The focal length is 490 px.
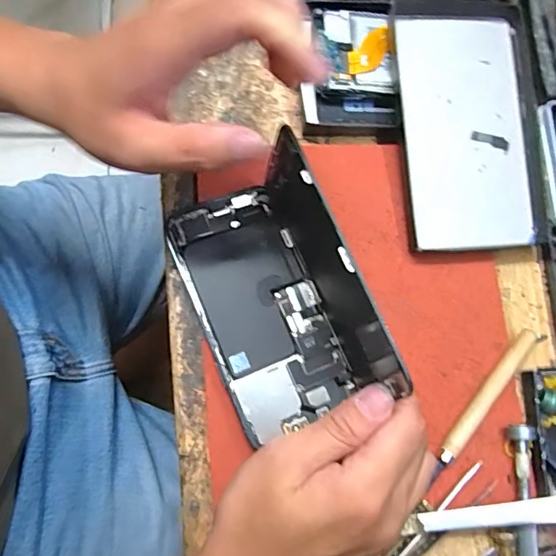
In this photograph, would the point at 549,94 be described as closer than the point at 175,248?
No

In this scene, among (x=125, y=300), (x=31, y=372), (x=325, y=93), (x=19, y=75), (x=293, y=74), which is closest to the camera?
(x=293, y=74)

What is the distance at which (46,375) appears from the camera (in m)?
0.434

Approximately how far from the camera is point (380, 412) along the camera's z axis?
0.246 m

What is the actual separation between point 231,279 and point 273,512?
141 mm

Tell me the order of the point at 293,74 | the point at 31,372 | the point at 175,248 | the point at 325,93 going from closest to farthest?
the point at 293,74 < the point at 175,248 < the point at 325,93 < the point at 31,372

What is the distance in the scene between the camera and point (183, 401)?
0.303m

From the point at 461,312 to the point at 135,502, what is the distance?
34.4 cm

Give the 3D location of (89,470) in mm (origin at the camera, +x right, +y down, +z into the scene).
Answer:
(-175, 179, 454)

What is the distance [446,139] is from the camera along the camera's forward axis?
34.8cm

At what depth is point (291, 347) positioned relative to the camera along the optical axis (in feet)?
1.009

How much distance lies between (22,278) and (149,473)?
0.223m

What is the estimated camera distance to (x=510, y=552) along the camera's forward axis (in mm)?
290

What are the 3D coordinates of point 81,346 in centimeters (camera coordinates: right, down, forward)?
(-19.5, 6.9, 49.1)

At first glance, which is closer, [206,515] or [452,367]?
[206,515]

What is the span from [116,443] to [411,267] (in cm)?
33.1

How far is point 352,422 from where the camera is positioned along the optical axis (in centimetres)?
24.6

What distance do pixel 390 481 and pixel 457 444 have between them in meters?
0.092

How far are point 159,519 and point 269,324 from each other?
278 millimetres

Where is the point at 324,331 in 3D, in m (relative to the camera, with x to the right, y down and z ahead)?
(0.030, 0.034, 0.311)

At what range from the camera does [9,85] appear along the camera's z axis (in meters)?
0.264

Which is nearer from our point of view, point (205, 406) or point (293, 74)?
point (293, 74)

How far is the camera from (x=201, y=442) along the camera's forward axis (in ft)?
0.978
